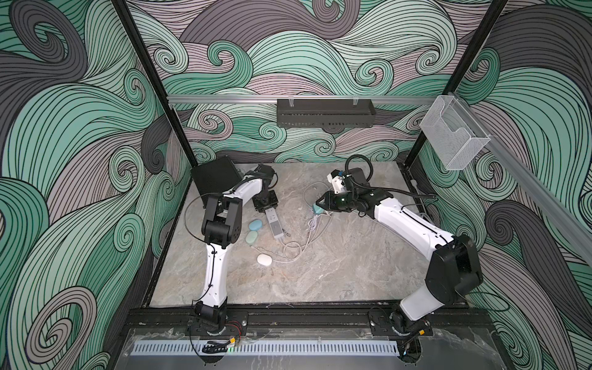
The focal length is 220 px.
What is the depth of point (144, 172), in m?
0.86
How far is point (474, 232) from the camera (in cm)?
83.6
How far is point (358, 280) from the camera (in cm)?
84.3
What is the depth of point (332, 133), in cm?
113.9
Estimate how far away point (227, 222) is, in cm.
60.0
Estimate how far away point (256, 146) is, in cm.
120.0
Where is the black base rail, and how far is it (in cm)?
(250, 319), 76.4 cm
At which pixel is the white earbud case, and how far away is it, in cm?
(264, 259), 87.8 cm
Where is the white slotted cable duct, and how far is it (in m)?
(140, 349), 0.707 m
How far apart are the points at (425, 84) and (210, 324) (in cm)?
119.7
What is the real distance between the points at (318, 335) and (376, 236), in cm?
45.2
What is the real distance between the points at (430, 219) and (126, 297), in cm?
126.8
